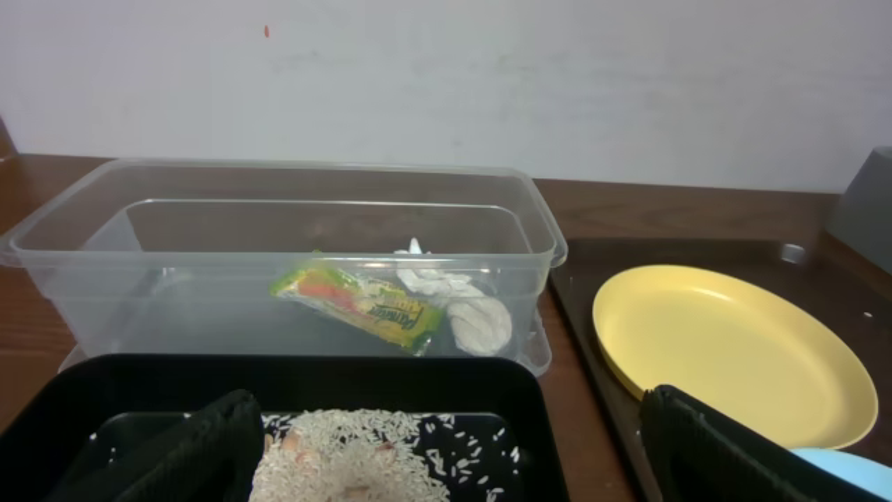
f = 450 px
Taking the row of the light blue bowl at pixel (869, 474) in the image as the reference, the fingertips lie above it.
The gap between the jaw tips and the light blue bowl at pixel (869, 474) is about 24.9 centimeters.
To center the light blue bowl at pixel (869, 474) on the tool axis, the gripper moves 20.3 centimeters to the right and 12.0 centimeters down.
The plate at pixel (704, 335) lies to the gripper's right.
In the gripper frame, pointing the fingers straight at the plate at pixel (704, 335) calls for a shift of 20.2 centimeters to the right and 14.4 centimeters down.
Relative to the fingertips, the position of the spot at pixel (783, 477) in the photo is lower.
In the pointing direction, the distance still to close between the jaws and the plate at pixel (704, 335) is 22.1 centimeters.
